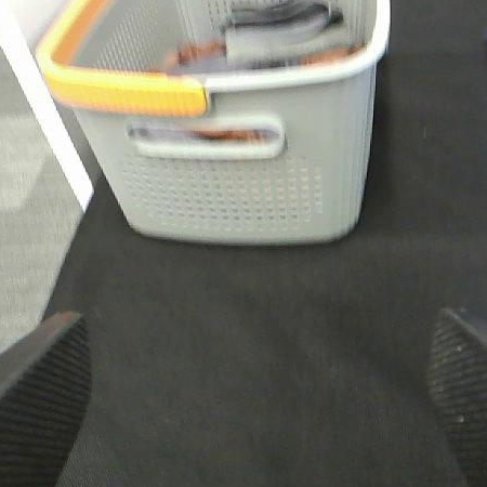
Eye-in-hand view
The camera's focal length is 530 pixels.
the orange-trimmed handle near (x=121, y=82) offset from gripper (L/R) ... 9.0 cm to the left.
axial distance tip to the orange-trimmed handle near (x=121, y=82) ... 27.1 cm.
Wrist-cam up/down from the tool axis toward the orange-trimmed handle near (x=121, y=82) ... Up.
